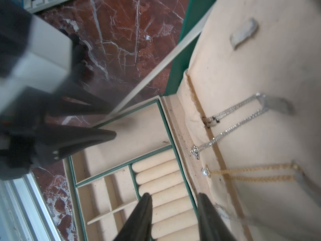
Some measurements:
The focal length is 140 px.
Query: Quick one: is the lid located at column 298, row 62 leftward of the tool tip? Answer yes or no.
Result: No
